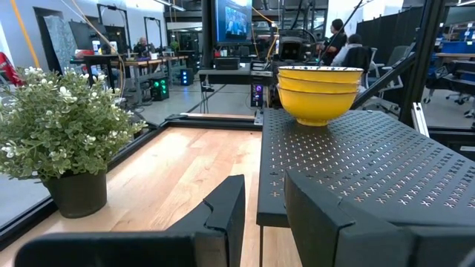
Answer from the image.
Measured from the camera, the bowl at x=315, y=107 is 327 mm away.
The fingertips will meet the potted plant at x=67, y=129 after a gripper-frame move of 221 mm left, 36 mm down and 178 mm forward.
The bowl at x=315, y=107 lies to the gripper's right.
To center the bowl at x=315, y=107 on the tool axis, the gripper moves 93 mm right and 20 mm down.
